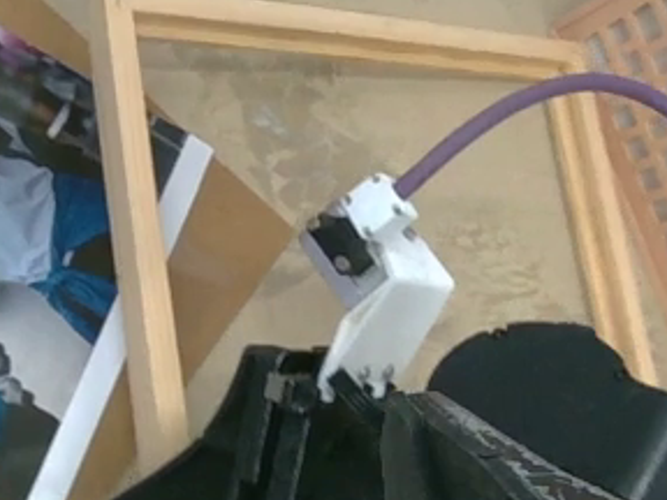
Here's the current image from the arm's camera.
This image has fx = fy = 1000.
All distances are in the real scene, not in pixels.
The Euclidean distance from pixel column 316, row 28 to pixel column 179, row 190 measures 12 cm.
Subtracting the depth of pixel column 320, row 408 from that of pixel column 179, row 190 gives 15 cm.
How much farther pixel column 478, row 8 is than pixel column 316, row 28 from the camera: 11 cm.
